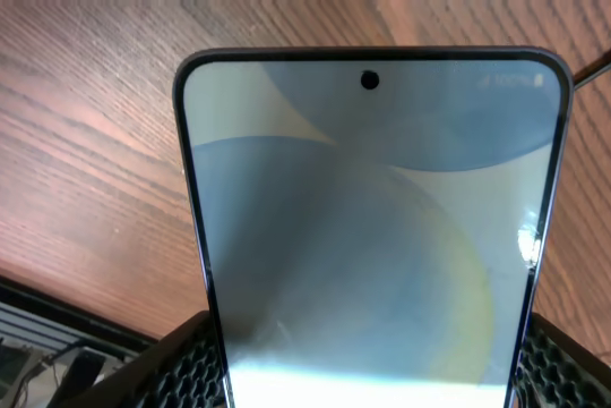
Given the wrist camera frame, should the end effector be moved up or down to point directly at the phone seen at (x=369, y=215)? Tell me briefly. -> In the picture, up.
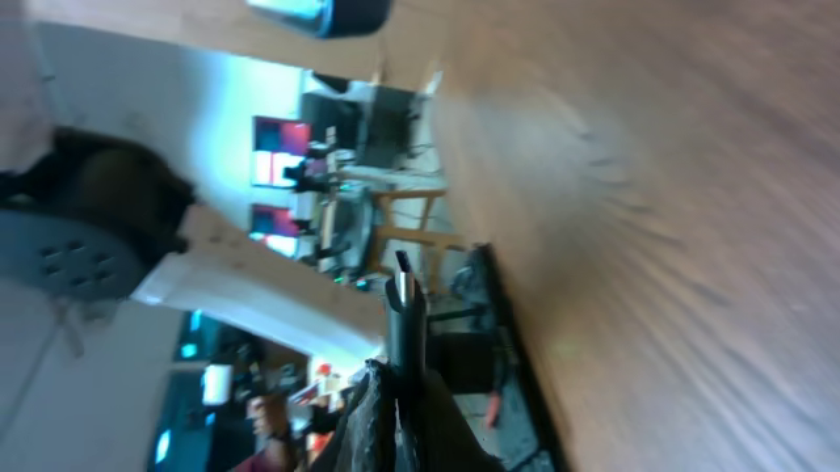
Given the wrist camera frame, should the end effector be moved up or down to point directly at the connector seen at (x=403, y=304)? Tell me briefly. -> In the picture, up.
